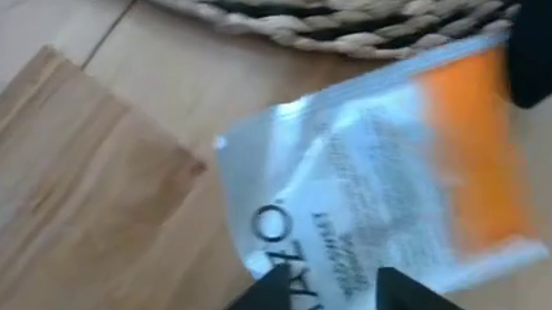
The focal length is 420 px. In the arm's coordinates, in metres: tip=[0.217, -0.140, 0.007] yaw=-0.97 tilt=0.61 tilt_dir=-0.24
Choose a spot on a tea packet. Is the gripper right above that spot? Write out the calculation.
Tea packet: at (386, 186)
Spot straight below the gripper: (333, 286)
Gap right in the picture ~ 0.014 m
Gap up in the picture ~ 0.026 m
Picture right, in the arm's axes = (cos(yaw), sin(yaw)) = (cos(-0.97), sin(-0.97)) = (0.565, -0.825)
Picture up, in the arm's axes = (-sin(yaw), cos(yaw)) = (0.825, 0.565)
Move = gap right * picture right + gap up * picture up = 0.014 * (0.565, -0.825) + 0.026 * (0.825, 0.565) = (0.029, 0.003) m
Target = tip + move = (0.217, -0.140) + (0.029, 0.003) = (0.246, -0.137) m
Length of the move = sqrt(0.029**2 + 0.003**2) = 0.029 m
Lined up (within 0.02 m)? 0.029 >= 0.02, so no
